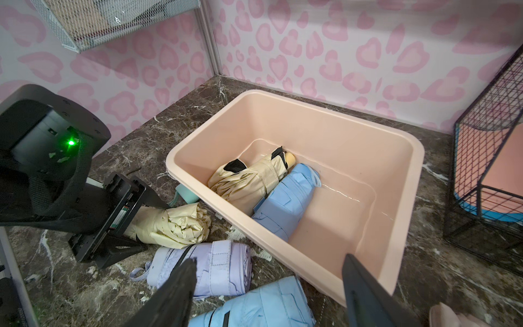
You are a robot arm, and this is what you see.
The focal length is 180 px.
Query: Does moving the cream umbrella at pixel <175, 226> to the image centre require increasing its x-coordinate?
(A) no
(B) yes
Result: (B) yes
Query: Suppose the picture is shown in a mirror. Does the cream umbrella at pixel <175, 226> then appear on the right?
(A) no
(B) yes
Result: (B) yes
